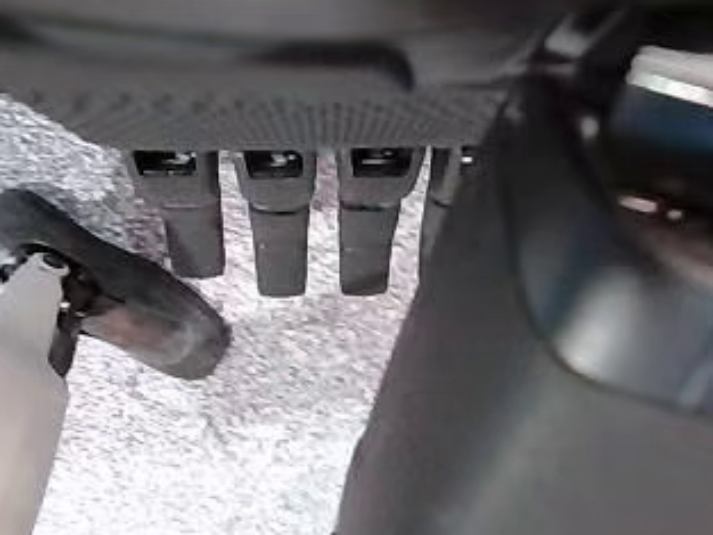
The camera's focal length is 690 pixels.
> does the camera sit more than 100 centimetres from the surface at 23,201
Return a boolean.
False
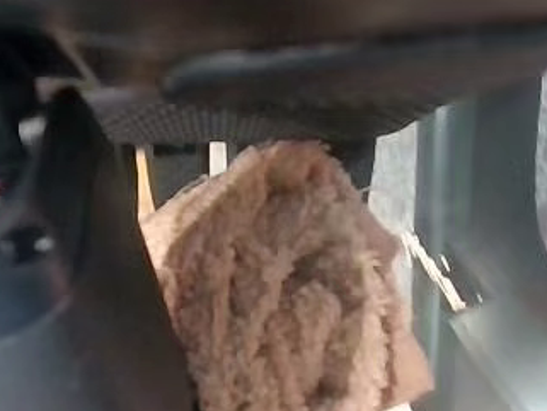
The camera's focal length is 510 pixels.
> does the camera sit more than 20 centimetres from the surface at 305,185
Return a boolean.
False
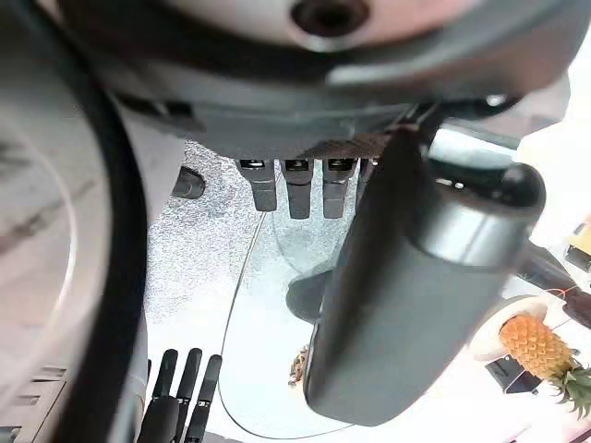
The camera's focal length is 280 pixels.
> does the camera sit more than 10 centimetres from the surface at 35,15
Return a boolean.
False
